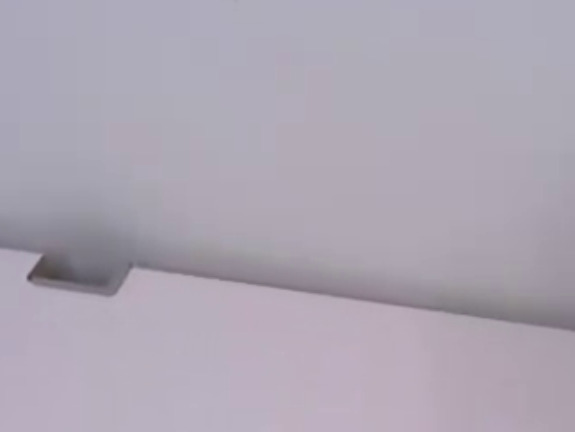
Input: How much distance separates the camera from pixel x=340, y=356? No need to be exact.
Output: 45 cm
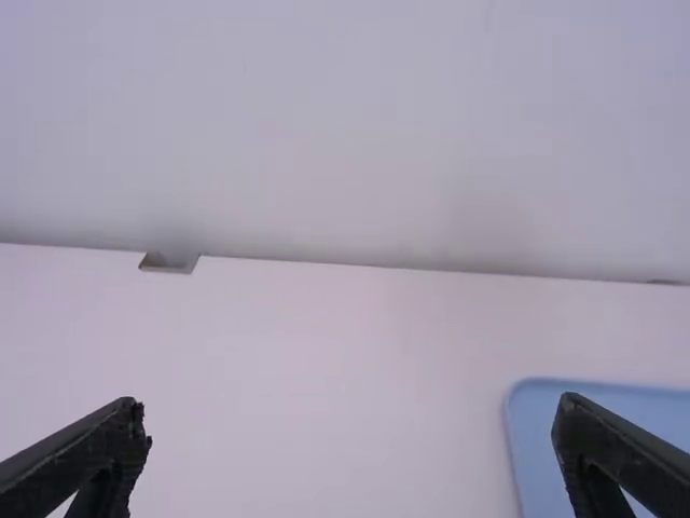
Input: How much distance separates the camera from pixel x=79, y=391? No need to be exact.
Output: 37 cm
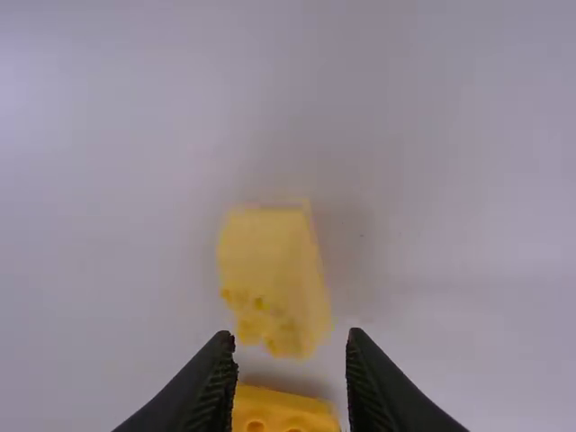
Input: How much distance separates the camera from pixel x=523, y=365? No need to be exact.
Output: 16 cm
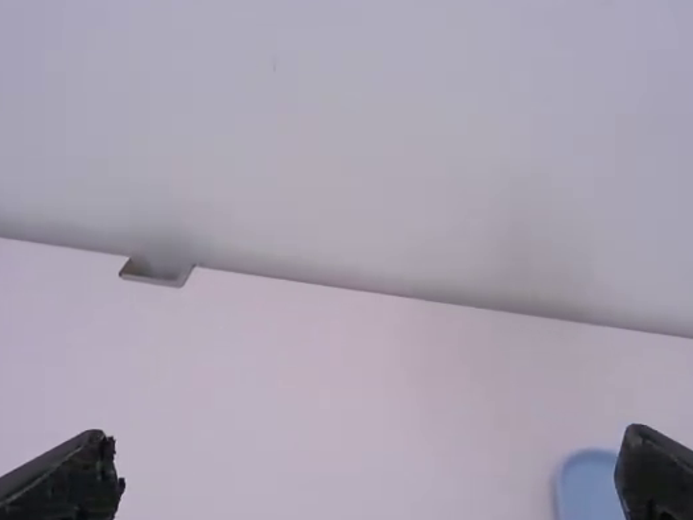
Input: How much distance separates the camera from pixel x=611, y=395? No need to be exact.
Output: 41 cm
